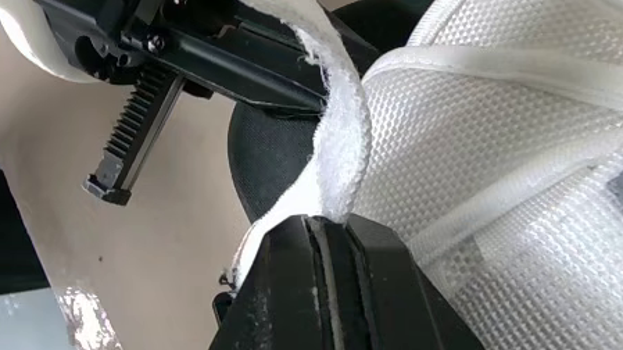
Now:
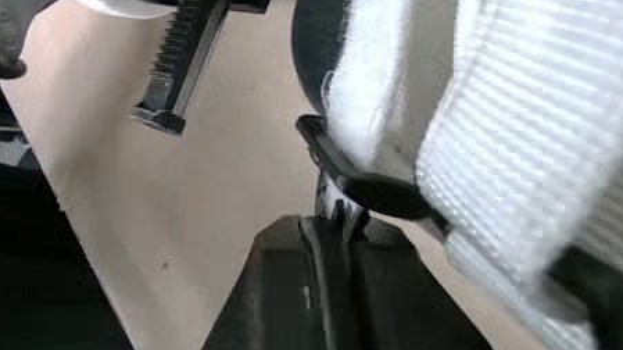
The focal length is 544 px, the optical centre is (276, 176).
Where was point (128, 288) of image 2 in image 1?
[63, 265]
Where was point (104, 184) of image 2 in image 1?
[46, 162]
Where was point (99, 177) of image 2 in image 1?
[41, 152]
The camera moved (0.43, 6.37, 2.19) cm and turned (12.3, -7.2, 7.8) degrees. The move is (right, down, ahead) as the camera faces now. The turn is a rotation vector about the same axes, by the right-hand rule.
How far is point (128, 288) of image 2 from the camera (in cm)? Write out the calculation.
Same point in image 1: (63, 265)
Lens distortion: small
Without the rotation = (63, 265) rotated by (-12.3, 7.2, -7.8) degrees = (150, 410)
Parallax in y = 410 - 288 = 122 px
Pixels from centre = 410 - 176 = 234 px
Depth = (focal length * move down - pixels from centre * move ahead) / parallax = (544 * 6.37 - 234 * 2.19) / 122 = (3465.28 - 512.46) / 122 = 2952.82 / 122 = 24.2 cm
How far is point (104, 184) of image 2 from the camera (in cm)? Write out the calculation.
Same point in image 1: (46, 162)
Lens distortion: small
Without the rotation = (46, 162) rotated by (-12.3, 7.2, -7.8) degrees = (127, 304)
Parallax in y = 304 - 184 = 120 px
Pixels from centre = 304 - 176 = 128 px
Depth = (focal length * move down - pixels from centre * move ahead) / parallax = (544 * 6.37 - 128 * 2.19) / 120 = (3465.28 - 280.32) / 120 = 3184.96 / 120 = 26.5 cm
